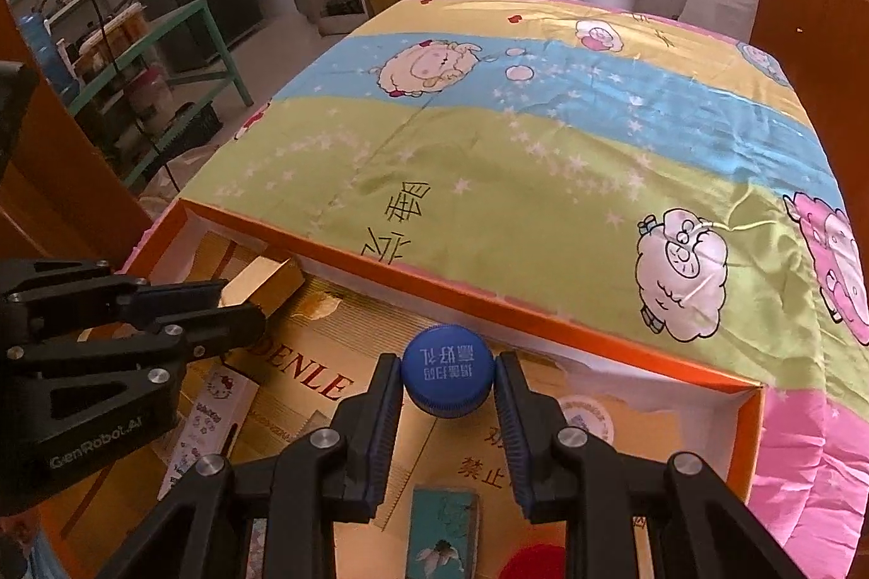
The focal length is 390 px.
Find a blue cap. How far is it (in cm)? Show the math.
Pixel: (448, 370)
Opposite edges: (448, 324), (448, 418)
Span in the image = 418 − 324 = 94 px
Actual span ≈ 3.0 cm
Distance = focal length × actual span / span in the image = 390 × 3.0 / 94 = 12.4 cm
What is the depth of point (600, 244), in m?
0.175
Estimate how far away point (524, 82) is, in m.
0.261
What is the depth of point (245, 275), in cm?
16.0
